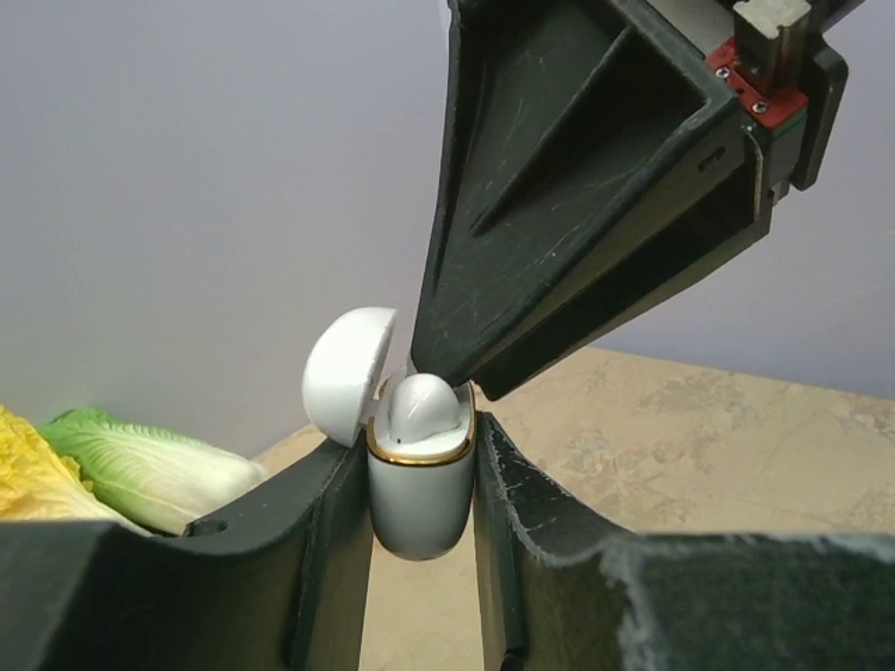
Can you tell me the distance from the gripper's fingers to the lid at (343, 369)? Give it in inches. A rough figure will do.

2

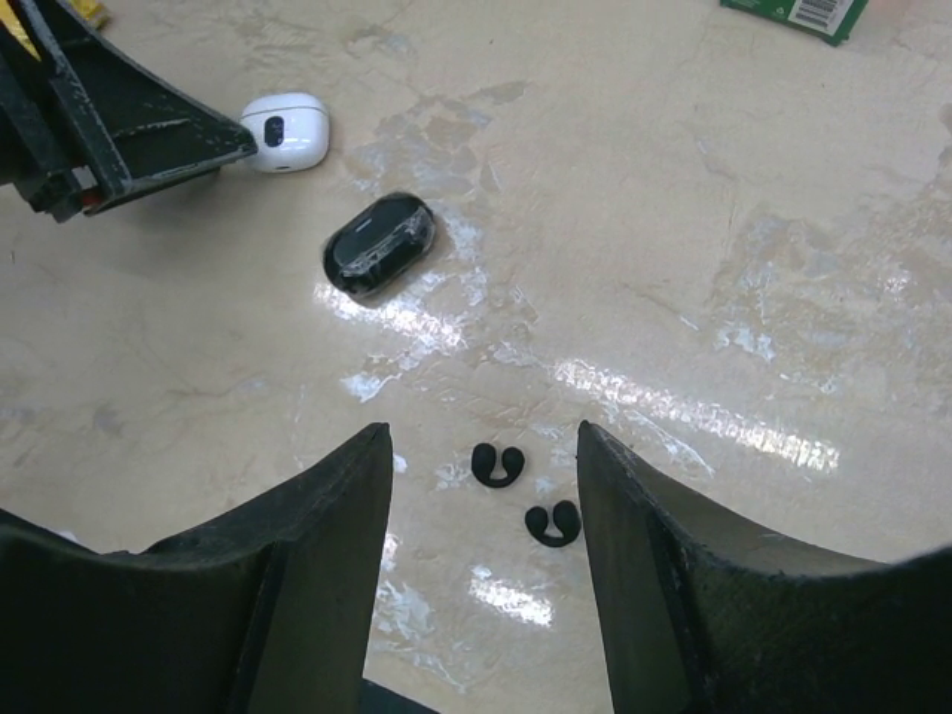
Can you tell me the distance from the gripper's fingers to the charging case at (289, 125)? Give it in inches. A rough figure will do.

10

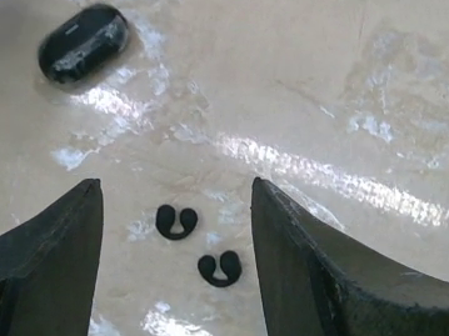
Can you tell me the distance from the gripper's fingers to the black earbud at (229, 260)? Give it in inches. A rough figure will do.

7

